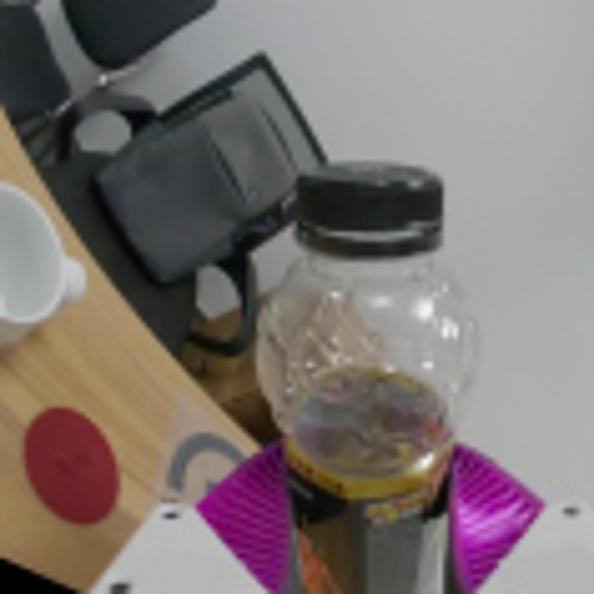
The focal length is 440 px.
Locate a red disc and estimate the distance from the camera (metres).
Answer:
(72, 465), 0.280 metres

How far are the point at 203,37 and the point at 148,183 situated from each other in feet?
2.168

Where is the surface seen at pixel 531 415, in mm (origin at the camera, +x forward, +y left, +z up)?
(1018, -606, -325)

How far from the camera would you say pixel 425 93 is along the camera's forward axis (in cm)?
127.6

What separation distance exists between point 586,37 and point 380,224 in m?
1.673

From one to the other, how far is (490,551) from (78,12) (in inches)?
53.11

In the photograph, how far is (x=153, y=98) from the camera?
1.312 meters

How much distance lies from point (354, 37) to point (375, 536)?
1404mm

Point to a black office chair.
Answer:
(178, 188)

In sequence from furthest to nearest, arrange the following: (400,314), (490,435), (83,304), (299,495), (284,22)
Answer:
(284,22) → (490,435) → (83,304) → (299,495) → (400,314)

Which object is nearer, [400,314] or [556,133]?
[400,314]

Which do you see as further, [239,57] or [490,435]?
[239,57]

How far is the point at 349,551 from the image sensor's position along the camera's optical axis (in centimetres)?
10.6

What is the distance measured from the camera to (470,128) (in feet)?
4.351

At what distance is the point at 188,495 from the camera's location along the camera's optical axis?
0.378 m

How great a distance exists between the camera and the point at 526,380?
3.632ft

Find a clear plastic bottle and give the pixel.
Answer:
(359, 369)

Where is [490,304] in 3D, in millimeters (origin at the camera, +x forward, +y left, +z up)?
(1413, -663, -31)

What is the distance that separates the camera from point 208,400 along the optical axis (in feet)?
1.586

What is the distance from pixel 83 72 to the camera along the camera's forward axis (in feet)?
4.119
